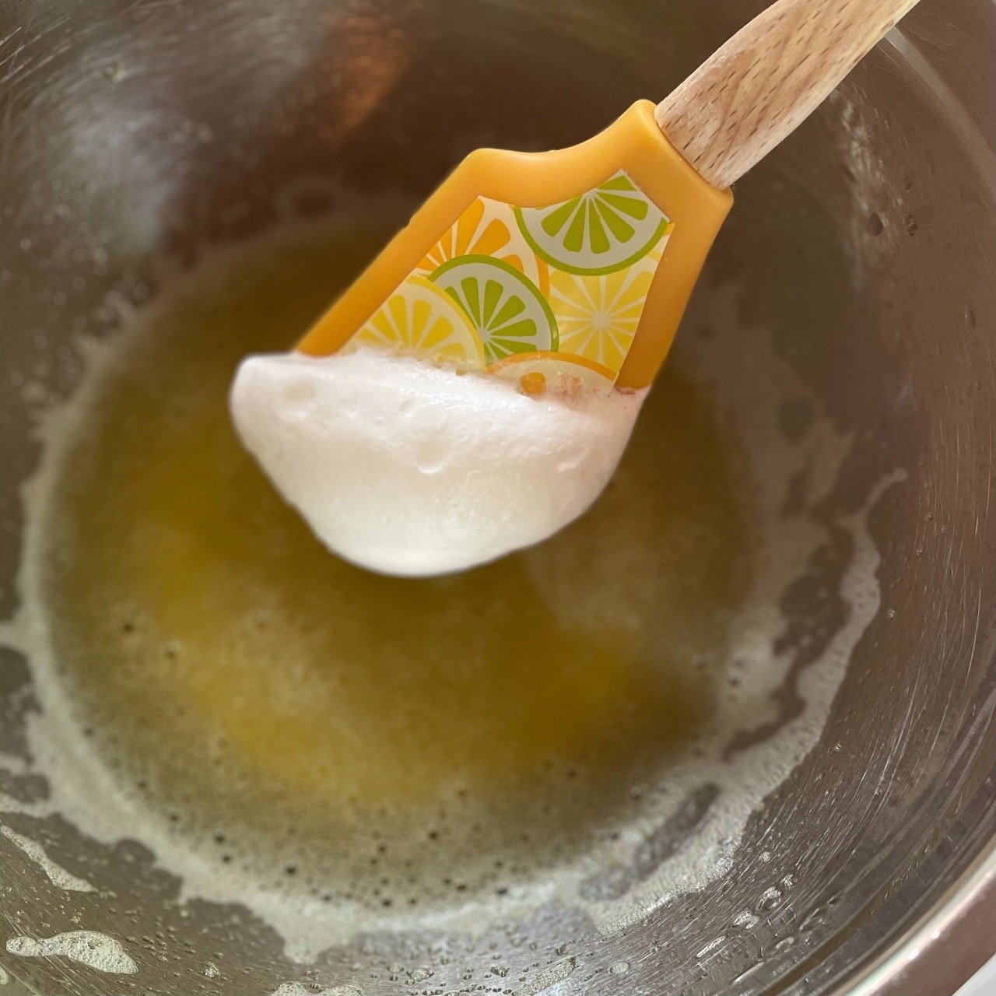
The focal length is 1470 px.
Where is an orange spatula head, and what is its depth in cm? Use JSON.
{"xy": [543, 262], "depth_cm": 24.0}
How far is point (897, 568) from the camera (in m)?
0.258
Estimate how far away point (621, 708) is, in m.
0.287
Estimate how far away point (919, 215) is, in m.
0.250
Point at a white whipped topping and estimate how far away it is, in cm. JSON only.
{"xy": [426, 454], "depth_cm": 24.6}
